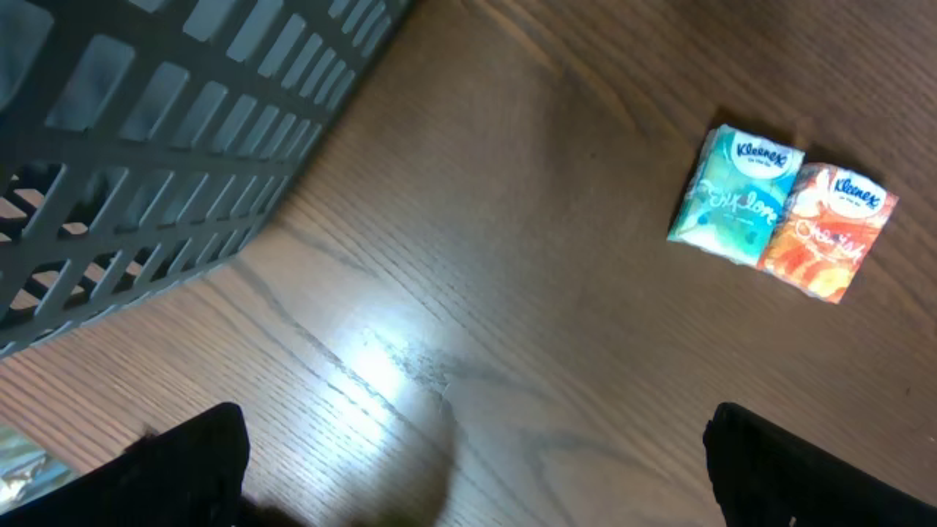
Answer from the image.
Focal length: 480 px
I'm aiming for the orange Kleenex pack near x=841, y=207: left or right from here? Hmm, right.
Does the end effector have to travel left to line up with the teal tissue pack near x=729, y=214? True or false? False.
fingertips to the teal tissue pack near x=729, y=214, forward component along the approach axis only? It's 19.8 centimeters.
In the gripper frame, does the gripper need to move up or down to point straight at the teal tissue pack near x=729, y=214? Move the gripper down.
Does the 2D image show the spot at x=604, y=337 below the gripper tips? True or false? False.
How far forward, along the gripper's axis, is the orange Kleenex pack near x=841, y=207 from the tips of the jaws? About 19.6 centimeters.
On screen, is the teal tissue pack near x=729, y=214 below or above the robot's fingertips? The teal tissue pack near x=729, y=214 appears above the robot's fingertips in the camera image.
